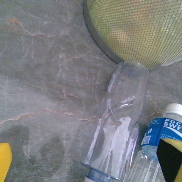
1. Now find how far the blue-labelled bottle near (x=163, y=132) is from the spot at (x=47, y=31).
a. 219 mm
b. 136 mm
a
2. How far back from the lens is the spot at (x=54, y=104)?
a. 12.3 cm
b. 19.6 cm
b
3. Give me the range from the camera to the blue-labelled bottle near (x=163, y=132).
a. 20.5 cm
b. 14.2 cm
a
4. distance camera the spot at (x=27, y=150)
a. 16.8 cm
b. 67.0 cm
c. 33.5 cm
a
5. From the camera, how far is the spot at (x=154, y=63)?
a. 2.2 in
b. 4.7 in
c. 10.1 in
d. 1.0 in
c
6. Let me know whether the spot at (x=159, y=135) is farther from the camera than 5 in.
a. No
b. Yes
b
